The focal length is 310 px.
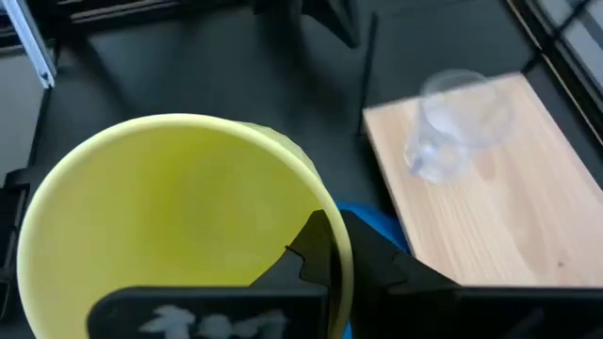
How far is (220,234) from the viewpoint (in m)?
0.14

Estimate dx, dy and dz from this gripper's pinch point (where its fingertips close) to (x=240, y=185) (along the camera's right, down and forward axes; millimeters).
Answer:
(-39, -12, 29)

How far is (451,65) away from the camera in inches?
16.92

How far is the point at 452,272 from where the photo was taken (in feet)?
0.92

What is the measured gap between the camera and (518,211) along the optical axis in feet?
0.98

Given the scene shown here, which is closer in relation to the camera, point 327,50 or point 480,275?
point 480,275

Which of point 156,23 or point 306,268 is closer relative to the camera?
point 306,268

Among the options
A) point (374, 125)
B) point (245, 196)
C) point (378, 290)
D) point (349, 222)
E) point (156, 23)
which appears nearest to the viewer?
point (378, 290)

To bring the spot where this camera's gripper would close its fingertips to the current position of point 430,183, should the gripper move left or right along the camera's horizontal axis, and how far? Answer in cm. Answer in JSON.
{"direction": "right", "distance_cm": 12.1}

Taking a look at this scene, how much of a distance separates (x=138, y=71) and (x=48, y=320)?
0.47m

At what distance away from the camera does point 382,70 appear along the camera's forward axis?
43.5cm

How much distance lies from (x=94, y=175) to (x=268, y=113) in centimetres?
33.5

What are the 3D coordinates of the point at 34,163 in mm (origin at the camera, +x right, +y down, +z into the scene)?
(-373, -10, 419)

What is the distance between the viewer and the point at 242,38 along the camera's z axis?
485 mm

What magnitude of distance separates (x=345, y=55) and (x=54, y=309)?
17.37 inches

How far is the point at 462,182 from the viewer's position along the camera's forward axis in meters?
0.31

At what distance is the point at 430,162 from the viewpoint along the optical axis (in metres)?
0.29

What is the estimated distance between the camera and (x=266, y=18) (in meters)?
0.50

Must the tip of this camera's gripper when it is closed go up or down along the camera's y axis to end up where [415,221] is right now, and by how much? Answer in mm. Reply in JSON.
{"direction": "down", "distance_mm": 32}

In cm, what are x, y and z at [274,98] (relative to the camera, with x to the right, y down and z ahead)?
(-4.1, -10.2, 43.3)

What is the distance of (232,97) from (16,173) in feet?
1.01

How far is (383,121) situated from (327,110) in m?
0.10

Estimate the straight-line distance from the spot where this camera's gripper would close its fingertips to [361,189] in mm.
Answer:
266

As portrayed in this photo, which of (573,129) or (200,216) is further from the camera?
(573,129)

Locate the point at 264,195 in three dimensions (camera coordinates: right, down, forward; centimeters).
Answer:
(-1.8, 1.1, 13.8)

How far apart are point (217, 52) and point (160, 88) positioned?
10.4 cm

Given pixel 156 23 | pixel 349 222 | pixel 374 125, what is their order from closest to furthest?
1. pixel 349 222
2. pixel 374 125
3. pixel 156 23
